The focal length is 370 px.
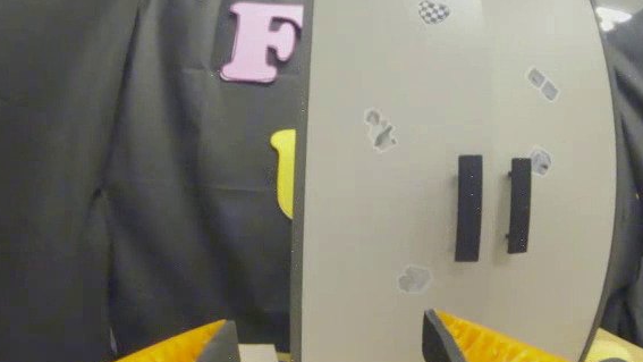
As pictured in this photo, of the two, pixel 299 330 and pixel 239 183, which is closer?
pixel 299 330

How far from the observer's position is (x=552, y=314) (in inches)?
21.59

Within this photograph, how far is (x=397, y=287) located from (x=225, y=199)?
0.670 metres

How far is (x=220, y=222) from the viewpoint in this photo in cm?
106.4

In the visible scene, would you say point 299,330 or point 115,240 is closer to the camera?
point 299,330

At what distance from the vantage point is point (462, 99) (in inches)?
20.40

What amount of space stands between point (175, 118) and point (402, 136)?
84.0 cm

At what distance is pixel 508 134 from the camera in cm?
54.2

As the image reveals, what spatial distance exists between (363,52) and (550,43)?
360mm

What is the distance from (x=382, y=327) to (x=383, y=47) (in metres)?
0.517

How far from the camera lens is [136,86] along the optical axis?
42.10 inches

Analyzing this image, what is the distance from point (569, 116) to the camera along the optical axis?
532 mm

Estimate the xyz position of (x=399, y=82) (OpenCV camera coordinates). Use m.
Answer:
(0.120, -0.169, 0.524)

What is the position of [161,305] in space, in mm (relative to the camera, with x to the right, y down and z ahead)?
(-529, 491, 1074)

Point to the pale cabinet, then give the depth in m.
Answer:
[387,181], 0.535 m

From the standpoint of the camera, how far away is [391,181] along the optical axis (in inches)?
21.02

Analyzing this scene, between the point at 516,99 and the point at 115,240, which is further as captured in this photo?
the point at 115,240

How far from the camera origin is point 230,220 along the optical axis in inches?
41.77
